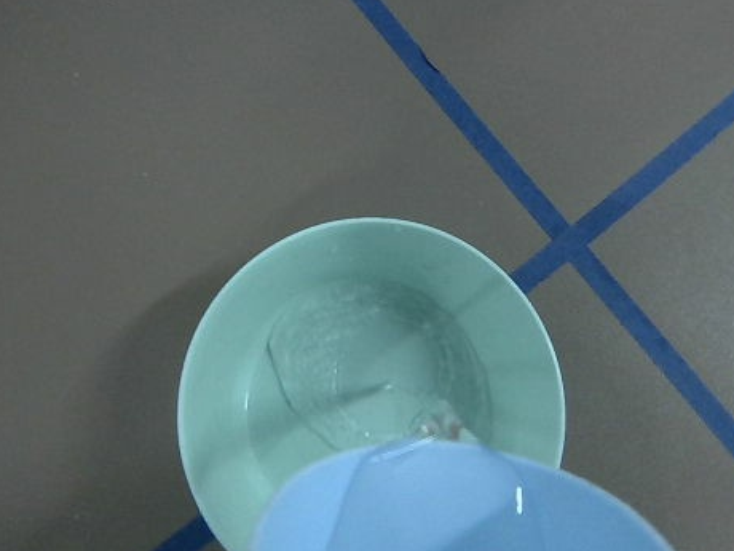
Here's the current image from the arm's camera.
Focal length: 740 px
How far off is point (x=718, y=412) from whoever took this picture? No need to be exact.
0.28 m.
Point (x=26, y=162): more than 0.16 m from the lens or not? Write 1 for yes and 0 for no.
1
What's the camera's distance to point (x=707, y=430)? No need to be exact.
It's about 0.28 m away.
